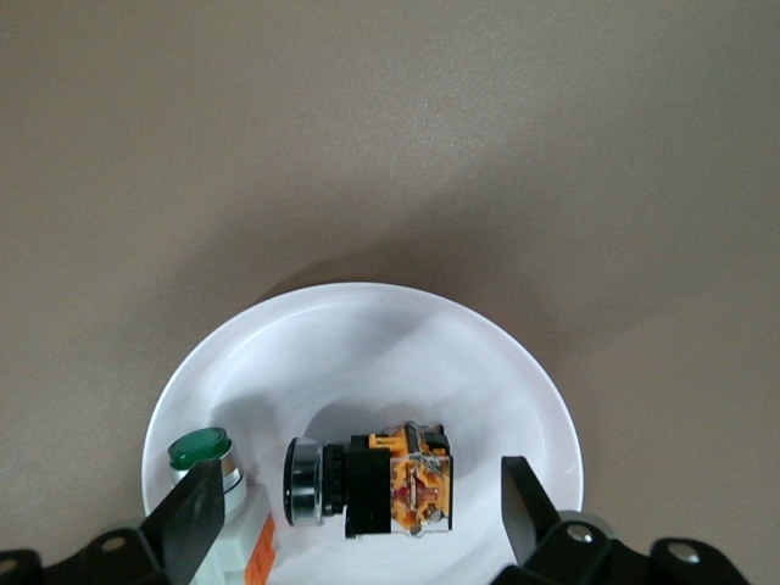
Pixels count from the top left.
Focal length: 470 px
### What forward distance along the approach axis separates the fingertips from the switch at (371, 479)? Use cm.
2.4

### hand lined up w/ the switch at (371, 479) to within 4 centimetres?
Yes

